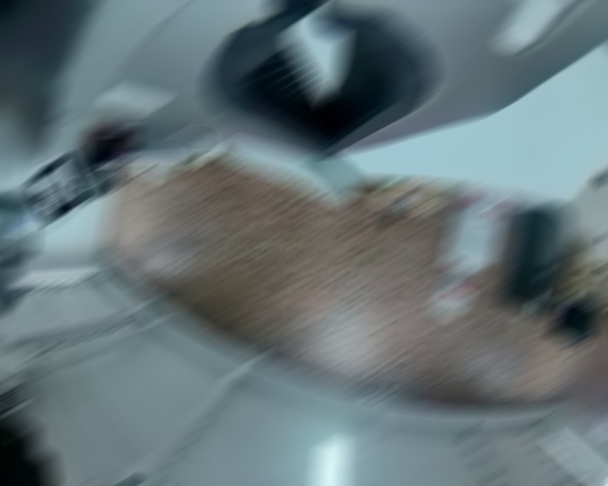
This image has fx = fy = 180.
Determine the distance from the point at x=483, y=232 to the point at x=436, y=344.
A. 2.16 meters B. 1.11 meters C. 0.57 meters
B
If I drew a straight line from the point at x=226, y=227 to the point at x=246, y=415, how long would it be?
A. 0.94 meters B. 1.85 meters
B
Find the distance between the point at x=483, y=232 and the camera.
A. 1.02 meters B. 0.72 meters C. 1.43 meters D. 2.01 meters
A
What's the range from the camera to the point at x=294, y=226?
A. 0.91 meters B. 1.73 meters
B
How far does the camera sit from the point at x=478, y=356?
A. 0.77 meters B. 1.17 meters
B
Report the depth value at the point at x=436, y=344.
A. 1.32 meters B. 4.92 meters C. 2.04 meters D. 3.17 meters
A
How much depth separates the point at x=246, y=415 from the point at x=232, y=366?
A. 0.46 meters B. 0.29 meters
A
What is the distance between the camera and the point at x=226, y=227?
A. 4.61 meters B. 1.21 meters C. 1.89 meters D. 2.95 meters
C
